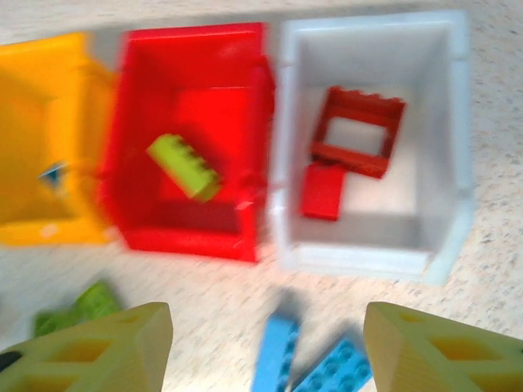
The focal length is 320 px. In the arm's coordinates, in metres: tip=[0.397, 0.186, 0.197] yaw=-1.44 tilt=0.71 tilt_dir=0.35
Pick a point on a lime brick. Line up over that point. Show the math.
Lime brick: at (184, 167)
Where the gripper would land: (307, 289)
Gap right in the picture ≈ -0.099 m
Gap up in the picture ≈ 0.103 m
Picture right, in the arm's axes = (cos(yaw), sin(yaw)) = (cos(-1.44), sin(-1.44)) = (0.130, -0.991)
Picture up, in the arm's axes = (-sin(yaw), cos(yaw)) = (0.991, 0.130)
Move = gap right * picture right + gap up * picture up = -0.099 * (0.130, -0.991) + 0.103 * (0.991, 0.130) = (0.089, 0.111) m
New position = tip + move = (0.397, 0.186) + (0.089, 0.111) = (0.486, 0.297) m
Distance to move = sqrt(0.089^2 + 0.111^2) = 0.142 m
Lined up already (within 0.02 m)? 0.142 >= 0.02, so no
